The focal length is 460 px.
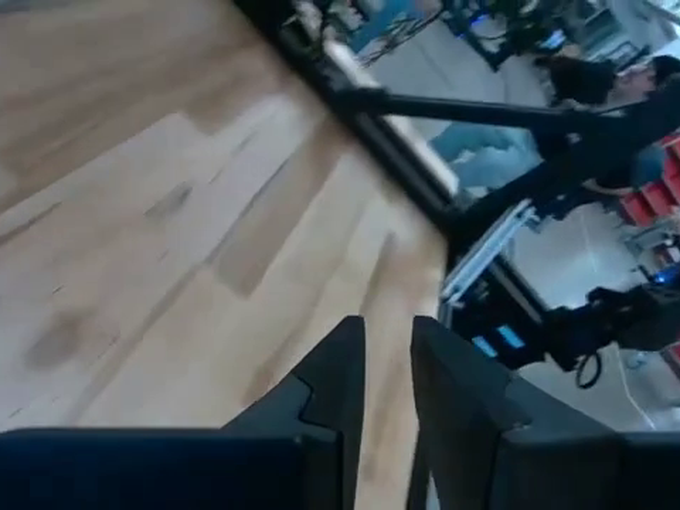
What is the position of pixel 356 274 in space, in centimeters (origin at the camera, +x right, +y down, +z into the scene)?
(1.6, 1.8, 42.9)

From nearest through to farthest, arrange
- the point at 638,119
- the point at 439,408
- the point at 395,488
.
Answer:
the point at 439,408, the point at 395,488, the point at 638,119

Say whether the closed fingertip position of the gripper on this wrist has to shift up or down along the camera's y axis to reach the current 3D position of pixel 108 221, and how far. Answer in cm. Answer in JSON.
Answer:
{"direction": "up", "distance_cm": 4.0}

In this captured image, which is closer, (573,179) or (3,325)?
(3,325)

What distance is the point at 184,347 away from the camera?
0.27 m

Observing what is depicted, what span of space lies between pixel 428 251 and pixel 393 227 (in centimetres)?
6.4

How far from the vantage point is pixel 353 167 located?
524mm

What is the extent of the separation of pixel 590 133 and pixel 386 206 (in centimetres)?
23.2

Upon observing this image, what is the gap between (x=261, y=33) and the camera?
1.715 feet

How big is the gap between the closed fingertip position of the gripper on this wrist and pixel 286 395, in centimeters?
4.7

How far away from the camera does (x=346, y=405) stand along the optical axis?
0.06 metres

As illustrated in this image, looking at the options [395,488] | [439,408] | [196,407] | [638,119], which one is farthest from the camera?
[638,119]

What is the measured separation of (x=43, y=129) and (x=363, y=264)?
274 mm

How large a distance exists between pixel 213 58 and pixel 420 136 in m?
0.31

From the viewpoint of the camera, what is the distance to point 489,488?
6.1 cm

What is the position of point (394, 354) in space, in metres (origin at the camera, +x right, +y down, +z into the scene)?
(0.049, 0.090, 0.410)

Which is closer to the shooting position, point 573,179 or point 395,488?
point 395,488

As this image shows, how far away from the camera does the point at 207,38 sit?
443 millimetres

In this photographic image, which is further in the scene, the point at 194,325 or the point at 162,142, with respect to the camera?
the point at 162,142

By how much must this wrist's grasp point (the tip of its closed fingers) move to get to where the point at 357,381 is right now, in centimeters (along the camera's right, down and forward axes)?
(-1.0, 0.0, -3.5)

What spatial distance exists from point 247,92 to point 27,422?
34.0 centimetres

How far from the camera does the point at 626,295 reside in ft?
2.00

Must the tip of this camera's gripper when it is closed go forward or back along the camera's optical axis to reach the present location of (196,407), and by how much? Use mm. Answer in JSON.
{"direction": "forward", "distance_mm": 151}

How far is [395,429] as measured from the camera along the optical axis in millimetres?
364

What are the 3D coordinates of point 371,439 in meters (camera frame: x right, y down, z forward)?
(0.024, 0.138, 0.341)

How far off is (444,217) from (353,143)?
0.15m

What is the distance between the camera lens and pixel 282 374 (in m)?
0.31
